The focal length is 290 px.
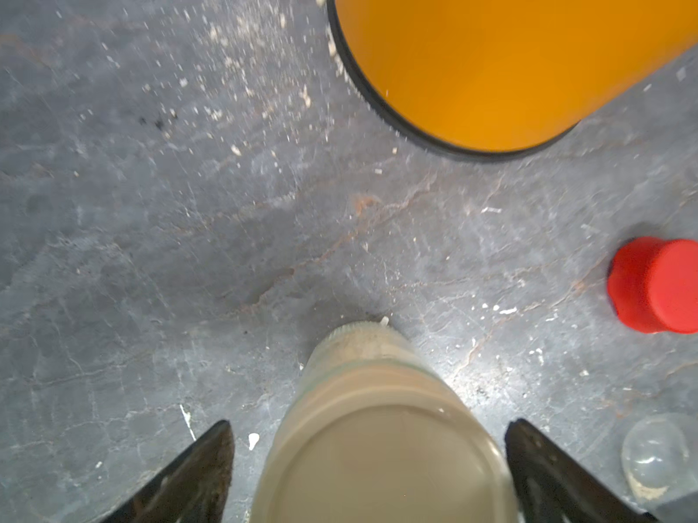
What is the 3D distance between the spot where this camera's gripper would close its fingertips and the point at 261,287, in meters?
0.139

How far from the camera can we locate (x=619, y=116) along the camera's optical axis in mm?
227

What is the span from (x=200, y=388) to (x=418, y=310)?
15.9 centimetres

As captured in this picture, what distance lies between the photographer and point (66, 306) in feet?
0.675

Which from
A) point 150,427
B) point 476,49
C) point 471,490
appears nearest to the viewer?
point 471,490

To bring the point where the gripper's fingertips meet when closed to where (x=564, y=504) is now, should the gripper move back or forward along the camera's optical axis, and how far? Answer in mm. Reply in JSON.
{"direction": "back", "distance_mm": 31}

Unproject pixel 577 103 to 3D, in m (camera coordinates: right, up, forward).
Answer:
(0.127, 0.082, 0.154)

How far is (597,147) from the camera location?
225mm

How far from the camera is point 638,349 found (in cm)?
21.9

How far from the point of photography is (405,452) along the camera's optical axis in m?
0.078

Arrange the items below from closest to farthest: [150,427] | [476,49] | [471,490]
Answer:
[471,490], [476,49], [150,427]

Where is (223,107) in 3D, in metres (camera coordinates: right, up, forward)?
(-0.088, 0.102, 0.215)

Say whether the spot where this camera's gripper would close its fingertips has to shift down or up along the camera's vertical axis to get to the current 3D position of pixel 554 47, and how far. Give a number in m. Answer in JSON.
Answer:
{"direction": "up", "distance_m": 0.135}

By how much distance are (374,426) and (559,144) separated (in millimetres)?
253

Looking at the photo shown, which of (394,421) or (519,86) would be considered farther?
(519,86)

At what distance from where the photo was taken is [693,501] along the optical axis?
215 millimetres

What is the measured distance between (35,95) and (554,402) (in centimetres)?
42.0

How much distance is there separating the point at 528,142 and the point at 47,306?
34.0 cm

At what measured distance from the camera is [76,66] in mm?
213

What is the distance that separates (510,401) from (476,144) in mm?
180

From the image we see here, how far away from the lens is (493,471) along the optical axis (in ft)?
0.260

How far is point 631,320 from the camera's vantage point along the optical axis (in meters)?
0.210

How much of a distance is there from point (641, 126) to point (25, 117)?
45.7 cm

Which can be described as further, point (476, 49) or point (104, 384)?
point (104, 384)

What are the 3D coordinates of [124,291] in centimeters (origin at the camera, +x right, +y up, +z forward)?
(-14.9, -1.9, 20.8)

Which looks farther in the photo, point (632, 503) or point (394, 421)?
point (632, 503)

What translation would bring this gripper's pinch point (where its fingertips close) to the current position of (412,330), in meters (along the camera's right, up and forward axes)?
(0.041, 0.004, 0.118)
